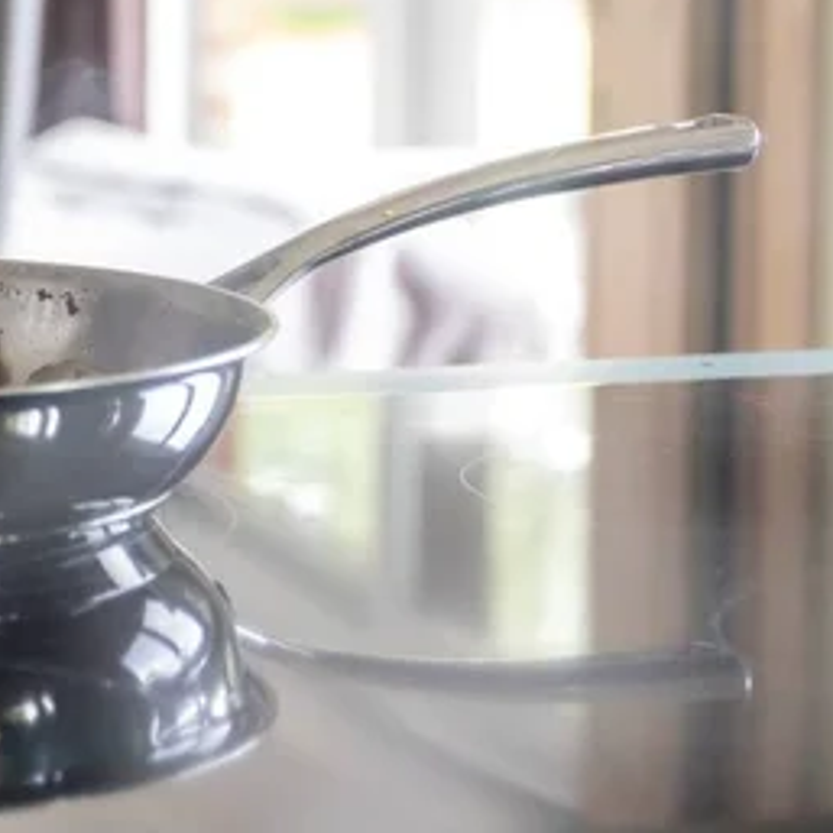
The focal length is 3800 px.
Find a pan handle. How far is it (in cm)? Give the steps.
Pixel: (504, 186)
Endpoints: (212, 283), (756, 128)
Span in the image = √((756 - 212)² + (283 - 128)²) = 566 px
Real span ≈ 17.6 cm
Distance = focal length × real span / span in the image = 3800 × 17.6 / 566 = 118.2 cm
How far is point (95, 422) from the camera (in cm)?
97.9
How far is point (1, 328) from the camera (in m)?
1.167
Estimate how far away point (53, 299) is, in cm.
116.2
